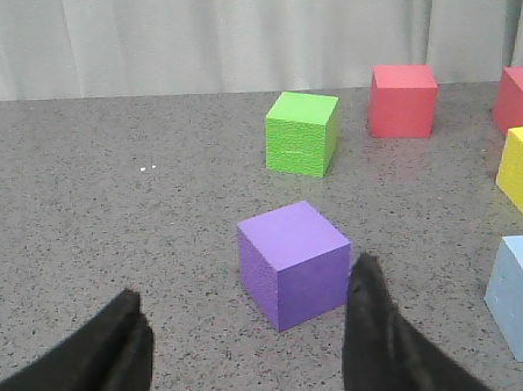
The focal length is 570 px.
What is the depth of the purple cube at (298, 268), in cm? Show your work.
True span ≈ 8.2 cm
Opposite edges: (274, 210), (318, 313)
Span in pixels = √((318 − 274)² + (313 − 210)²) = 112 px
Distance = focal length × true span / span in pixels = 570 × 8.2 / 112 = 41.7 cm
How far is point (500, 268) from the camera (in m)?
0.396
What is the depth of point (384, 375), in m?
0.099
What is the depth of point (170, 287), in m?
0.449
